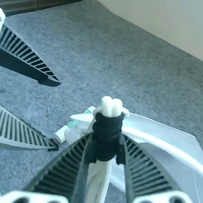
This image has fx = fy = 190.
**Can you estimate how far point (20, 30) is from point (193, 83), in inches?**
roughly 19.0 inches

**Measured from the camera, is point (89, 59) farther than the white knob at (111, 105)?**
yes

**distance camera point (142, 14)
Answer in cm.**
roughly 56.9 centimetres

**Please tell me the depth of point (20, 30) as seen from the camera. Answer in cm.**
roughly 55.4 centimetres

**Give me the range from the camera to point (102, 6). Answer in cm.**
roughly 69.2 centimetres

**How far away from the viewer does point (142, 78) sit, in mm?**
roughly 427 millimetres

